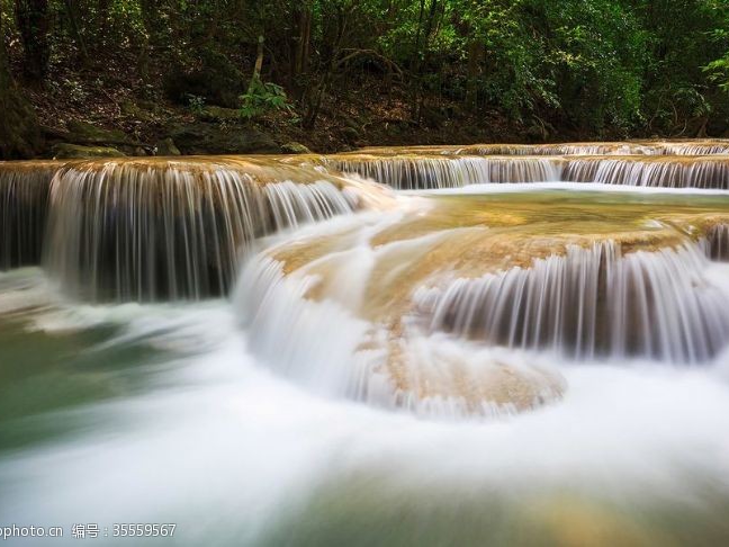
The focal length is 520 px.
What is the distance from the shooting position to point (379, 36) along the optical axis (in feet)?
48.1

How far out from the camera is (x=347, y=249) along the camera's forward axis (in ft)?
14.6

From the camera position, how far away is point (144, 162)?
534 cm

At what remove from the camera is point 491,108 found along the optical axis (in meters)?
18.3

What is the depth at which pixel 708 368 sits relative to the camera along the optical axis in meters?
3.16

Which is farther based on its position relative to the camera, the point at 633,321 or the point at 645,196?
the point at 645,196

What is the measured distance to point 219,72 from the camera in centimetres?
1291

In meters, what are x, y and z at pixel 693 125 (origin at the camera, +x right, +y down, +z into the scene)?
(15.34, -6.91, 24.82)

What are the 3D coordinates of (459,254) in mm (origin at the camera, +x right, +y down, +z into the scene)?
(664, -130, 3672)

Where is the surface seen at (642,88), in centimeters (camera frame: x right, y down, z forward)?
(1162, -774, 2214)

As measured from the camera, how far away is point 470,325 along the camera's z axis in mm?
3212

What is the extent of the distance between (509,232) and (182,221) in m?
3.18

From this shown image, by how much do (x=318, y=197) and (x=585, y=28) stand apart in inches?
529

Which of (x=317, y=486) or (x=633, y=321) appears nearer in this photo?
(x=317, y=486)

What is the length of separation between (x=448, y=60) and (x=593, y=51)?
460 centimetres

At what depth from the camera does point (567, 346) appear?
128 inches

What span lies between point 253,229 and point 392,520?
3797 millimetres

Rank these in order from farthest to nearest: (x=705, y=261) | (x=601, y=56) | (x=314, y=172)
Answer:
(x=601, y=56) → (x=314, y=172) → (x=705, y=261)

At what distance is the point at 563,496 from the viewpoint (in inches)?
88.5

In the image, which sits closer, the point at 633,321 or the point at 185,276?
the point at 633,321

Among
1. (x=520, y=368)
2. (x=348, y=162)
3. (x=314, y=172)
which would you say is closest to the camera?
(x=520, y=368)

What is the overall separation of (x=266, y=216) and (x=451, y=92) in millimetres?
14290

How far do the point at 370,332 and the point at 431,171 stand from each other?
6.26 metres
